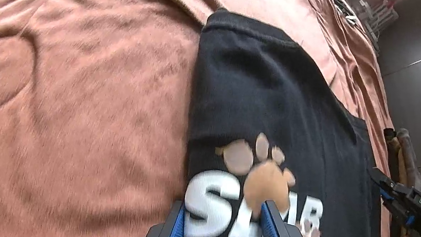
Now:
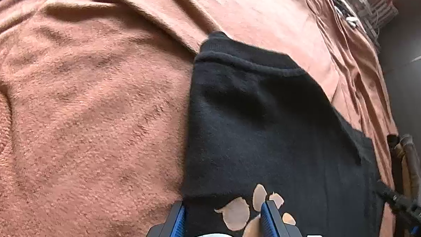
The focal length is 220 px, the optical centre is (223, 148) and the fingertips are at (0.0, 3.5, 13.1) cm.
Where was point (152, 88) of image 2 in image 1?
[167, 50]
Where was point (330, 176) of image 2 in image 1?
[327, 143]
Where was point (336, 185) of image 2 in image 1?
[332, 153]
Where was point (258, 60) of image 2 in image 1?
[259, 30]
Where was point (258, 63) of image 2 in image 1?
[259, 32]
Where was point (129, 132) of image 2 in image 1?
[146, 83]
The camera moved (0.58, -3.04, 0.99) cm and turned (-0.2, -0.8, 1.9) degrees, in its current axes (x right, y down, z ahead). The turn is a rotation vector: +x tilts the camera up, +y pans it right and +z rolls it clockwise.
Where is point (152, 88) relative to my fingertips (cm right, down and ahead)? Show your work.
Same point in image 1: (167, 50)
Lens distortion: too large to triangulate
Depth by eye ≈ 13.1 cm
Right of the camera ≈ -4.5 cm
Down from the camera ≈ -3.8 cm
From the fingertips = (right, down, depth) - fingertips = (-4.5, -3.8, 13.1) - (0.0, 3.5, 13.1) = (-4.5, -7.3, 0.0) cm
Would closing now pinch that exact spot? no
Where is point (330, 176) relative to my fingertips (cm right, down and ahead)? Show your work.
Same point in image 1: (327, 143)
Lens distortion: too large to triangulate
Depth by eye ≈ 18.9 cm
Right of the camera ≈ 10.2 cm
Down from the camera ≈ 2.6 cm
From the fingertips = (right, down, depth) - fingertips = (10.2, 2.6, 18.9) - (0.0, 3.5, 13.1) = (10.2, -0.9, 5.8) cm
Would closing now pinch that exact spot? no
